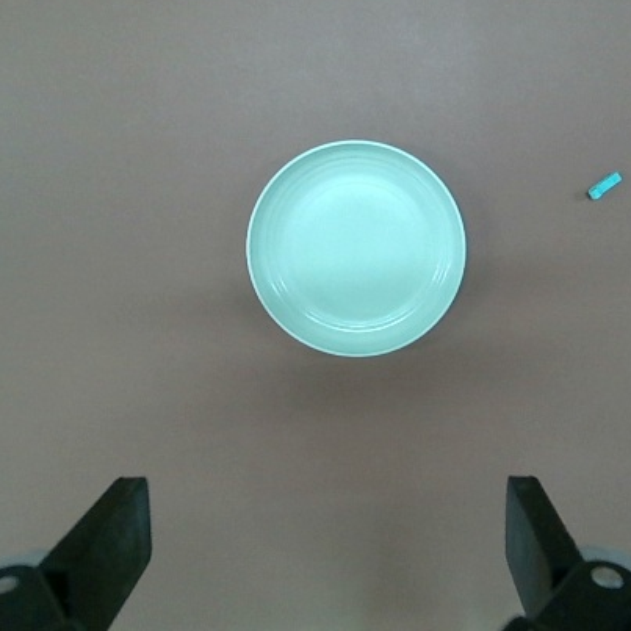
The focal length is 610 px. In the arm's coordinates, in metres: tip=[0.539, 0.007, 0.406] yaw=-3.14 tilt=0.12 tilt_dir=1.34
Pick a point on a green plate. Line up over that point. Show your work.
Green plate: pixel (354, 248)
Going straight down, the gripper lands at: (369, 238)
Offset right in the picture ≈ -0.014 m
Offset up in the picture ≈ -0.009 m
Picture right, in the arm's axes = (cos(yaw), sin(yaw)) = (cos(-3.14), sin(-3.14)) = (-1.000, -0.002)
Picture up, in the arm's axes = (-sin(yaw), cos(yaw)) = (0.002, -1.000)
Move = offset right × picture right + offset up × picture up = -0.014 × (-1.000, -0.002) + (-0.009) × (0.002, -1.000) = (0.014, 0.009) m
Goal = tip + move = (0.539, 0.007) + (0.014, 0.009) = (0.553, 0.016) m
Distance to move = √(0.014² + 0.009²) = 0.017 m
Lined up to begin with (within 0.02 m)? 0.017 < 0.02, so yes
